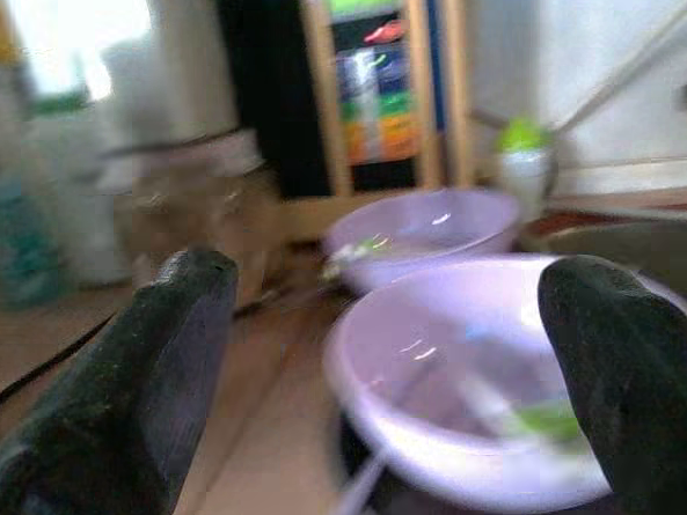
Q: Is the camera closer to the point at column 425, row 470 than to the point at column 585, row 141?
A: yes
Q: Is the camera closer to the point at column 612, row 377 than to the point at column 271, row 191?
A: yes
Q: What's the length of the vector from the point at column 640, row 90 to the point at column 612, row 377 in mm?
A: 578
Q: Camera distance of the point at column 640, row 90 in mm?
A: 520
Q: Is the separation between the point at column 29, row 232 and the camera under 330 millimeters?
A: no
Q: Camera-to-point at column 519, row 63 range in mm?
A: 536
